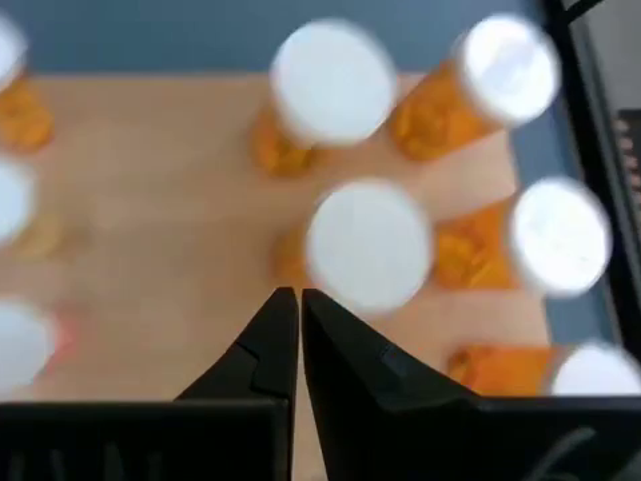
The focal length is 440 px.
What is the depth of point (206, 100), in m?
0.211
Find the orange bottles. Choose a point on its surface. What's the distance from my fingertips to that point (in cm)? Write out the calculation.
Where the fingertips would meet: at (308, 311), depth: about 10.9 cm
Orange bottles: at (369, 247), depth: about 14.6 cm
Ahead = object depth - fingertip depth = 14.6 - 10.9 = 3.7 cm
Right of the fingertips: about 2.4 cm
Down from the fingertips: about -1.5 cm
Straight-line distance = sqrt(ahead^2 + right^2 + down^2) = sqrt(3.7^2 + 2.4^2 + (-1.5)^2) = 4.7 cm
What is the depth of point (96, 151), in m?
0.196
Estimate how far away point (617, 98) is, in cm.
156.1
